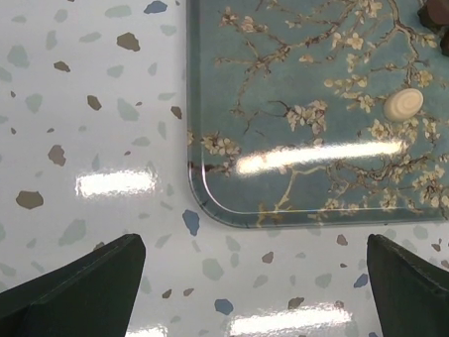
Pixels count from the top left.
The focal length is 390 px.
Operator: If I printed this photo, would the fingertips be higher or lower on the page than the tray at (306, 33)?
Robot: lower
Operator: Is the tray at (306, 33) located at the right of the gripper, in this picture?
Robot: yes
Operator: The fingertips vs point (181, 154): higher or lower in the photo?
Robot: lower
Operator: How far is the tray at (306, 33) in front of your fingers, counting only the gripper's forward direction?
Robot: approximately 24 cm
